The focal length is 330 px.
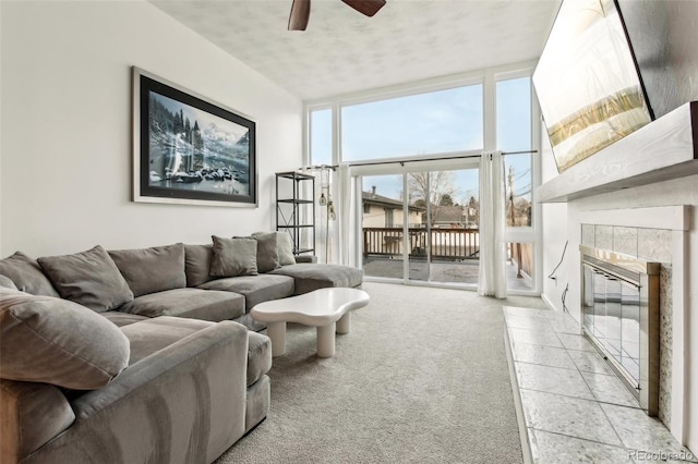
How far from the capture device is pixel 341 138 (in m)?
5.41

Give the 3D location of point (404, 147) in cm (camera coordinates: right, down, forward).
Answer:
(84, -130, 502)

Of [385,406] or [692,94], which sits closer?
[692,94]

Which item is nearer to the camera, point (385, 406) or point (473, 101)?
point (385, 406)

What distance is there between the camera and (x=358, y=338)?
2.78 m

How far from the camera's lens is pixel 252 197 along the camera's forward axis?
433 centimetres

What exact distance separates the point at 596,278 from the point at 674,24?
1404mm

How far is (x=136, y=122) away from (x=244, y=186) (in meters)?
1.45

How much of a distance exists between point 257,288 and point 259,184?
1971 millimetres

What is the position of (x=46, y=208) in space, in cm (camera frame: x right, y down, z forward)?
(-217, -17, 235)

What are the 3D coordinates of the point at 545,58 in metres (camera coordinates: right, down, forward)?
(1.34, -1.19, 2.23)

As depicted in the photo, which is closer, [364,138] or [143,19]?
[143,19]

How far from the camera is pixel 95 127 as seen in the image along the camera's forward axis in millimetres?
2654

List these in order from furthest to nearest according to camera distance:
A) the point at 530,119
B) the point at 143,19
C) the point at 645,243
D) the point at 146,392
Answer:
1. the point at 530,119
2. the point at 143,19
3. the point at 645,243
4. the point at 146,392

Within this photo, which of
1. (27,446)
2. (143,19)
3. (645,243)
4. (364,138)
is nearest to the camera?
(27,446)

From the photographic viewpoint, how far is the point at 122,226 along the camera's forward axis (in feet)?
9.39

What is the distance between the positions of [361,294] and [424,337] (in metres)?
0.66

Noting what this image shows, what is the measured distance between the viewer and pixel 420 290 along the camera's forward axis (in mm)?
4625

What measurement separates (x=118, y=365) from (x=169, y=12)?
3.52 metres

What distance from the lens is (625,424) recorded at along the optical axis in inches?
50.6

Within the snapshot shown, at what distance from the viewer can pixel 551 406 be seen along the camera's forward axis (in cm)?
141

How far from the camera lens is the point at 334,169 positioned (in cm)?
523

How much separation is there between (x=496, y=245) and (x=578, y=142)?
248 centimetres
